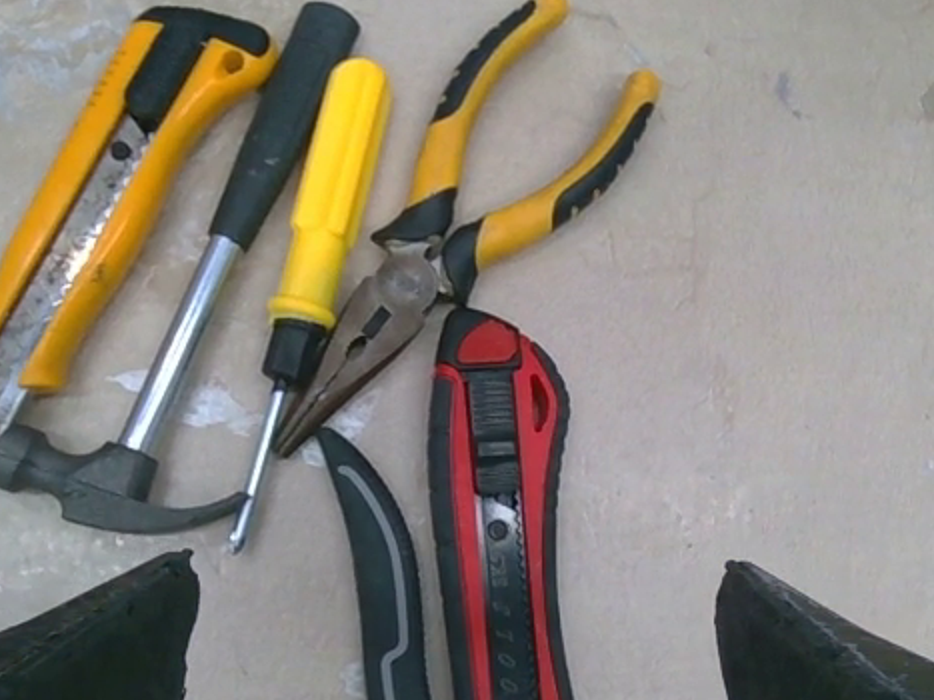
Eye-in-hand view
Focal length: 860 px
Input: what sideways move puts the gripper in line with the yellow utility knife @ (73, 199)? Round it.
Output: Left by 4 inches
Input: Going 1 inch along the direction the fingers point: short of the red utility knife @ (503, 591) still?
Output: Yes
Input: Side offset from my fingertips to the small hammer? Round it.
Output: Left by 3 inches
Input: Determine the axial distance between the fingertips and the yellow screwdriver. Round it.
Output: 5 inches
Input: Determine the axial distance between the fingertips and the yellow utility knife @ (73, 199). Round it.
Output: 5 inches
